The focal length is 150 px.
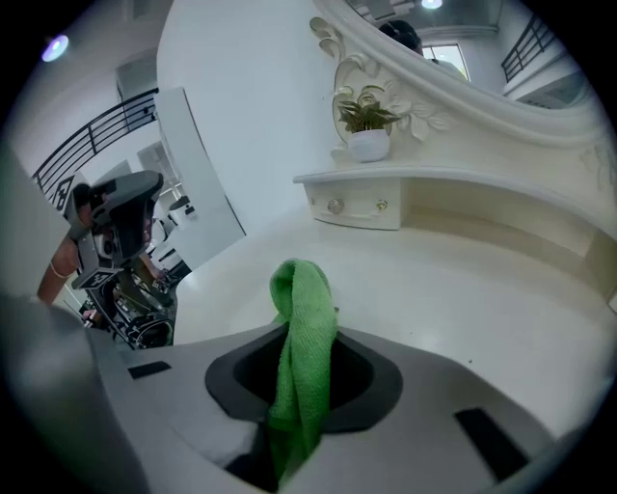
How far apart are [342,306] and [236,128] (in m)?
0.799

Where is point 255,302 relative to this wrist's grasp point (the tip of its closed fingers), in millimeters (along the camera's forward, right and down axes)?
(54, -55, 8)

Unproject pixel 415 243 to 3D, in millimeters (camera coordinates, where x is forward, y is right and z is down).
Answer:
(163, 137, -10)

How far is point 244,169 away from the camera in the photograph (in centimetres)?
66.8

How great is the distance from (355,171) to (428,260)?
137 mm

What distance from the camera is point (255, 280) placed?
193mm

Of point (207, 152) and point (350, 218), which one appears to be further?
point (207, 152)

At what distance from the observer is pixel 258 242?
287mm

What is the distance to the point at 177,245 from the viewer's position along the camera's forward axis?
100.8 cm

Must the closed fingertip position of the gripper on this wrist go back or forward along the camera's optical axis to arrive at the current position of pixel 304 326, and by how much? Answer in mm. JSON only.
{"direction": "back", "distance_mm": 25}

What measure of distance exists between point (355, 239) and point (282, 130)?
424 millimetres

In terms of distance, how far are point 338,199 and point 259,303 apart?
0.184 m

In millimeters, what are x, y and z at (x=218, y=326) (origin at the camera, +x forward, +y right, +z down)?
(142, -105, 88)

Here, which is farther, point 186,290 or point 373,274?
point 186,290

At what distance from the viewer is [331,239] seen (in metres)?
0.223

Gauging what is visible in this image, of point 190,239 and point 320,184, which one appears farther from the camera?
point 190,239

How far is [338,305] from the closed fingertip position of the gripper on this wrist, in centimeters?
4.2

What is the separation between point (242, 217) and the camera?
1137 mm

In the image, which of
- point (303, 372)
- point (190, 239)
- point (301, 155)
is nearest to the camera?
point (303, 372)

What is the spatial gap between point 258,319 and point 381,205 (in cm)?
20.4

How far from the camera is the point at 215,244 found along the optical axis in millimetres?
1225

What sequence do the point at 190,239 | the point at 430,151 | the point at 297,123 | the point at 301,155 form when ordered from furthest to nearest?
the point at 190,239 → the point at 301,155 → the point at 297,123 → the point at 430,151

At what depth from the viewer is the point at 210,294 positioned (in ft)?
0.635

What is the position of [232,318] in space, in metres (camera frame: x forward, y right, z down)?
(0.147, -0.087, 0.078)

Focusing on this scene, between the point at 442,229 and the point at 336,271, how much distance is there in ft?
0.568

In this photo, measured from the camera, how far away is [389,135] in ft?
0.634

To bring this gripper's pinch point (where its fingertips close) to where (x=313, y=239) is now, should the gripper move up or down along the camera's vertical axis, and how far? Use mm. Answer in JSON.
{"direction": "up", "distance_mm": 72}
